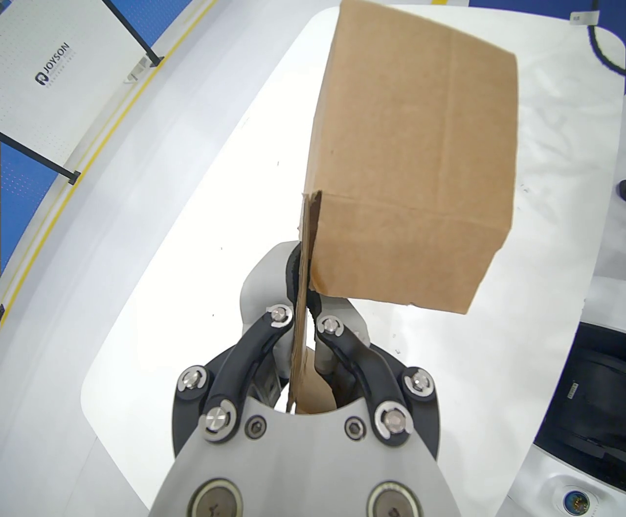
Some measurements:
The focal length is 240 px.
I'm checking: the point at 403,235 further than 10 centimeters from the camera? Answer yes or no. no
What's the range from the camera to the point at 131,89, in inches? 78.6 inches
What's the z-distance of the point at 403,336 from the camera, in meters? 0.271 meters
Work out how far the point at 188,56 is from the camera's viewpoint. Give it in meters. 1.913 meters
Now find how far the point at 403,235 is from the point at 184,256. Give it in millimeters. 407 millimeters
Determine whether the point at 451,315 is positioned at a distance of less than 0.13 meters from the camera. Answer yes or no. no
